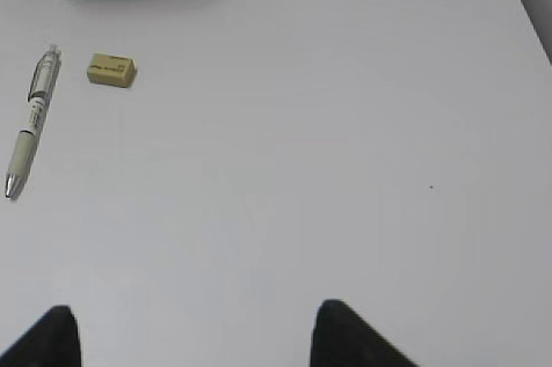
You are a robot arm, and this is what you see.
**Question:** What's the left-right separation from the fingertips to the white pen near 46,70 (mm)?
**Answer:** 111 mm left

**Question:** How far does the yellow eraser block near 109,70 sit to either side of the jaws (mm)?
**Answer:** 60 mm left

**Question:** How deep is the white pen near 46,70 relative to the fingertips, in the gripper's pointing direction (mm)?
**Answer:** 363 mm

**Question:** State the up/down offset of the yellow eraser block near 109,70 from the gripper's pointing line in the gripper's own frame. [mm]
**Answer:** 4 mm up

**Question:** Along the line the hand is pointing, how far ahead of the fingertips does the yellow eraser block near 109,70 lie (mm)?
**Answer:** 344 mm

